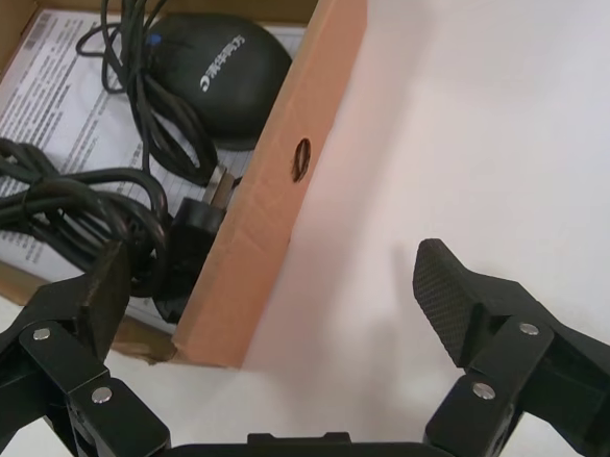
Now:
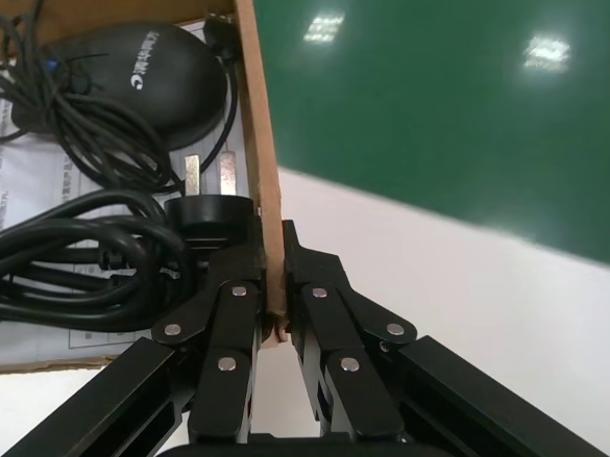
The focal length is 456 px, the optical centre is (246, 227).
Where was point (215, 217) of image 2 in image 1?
moved
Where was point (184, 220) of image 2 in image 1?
moved
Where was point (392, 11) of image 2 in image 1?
out of view
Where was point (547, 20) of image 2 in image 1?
out of view
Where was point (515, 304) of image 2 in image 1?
out of view
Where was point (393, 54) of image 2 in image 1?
out of view
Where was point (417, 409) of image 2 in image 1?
on the gripper
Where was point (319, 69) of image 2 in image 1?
out of view
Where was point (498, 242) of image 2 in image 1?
out of view
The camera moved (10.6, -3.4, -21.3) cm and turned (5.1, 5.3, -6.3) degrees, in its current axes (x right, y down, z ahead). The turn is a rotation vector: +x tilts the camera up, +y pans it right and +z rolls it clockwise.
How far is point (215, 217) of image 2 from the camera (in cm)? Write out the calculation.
In image 1: it moved, so can't triangulate
Depth by eye ≈ 16.1 cm
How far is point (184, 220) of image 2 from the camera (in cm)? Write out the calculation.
In image 1: it moved, so can't triangulate
Depth by eye ≈ 16.3 cm
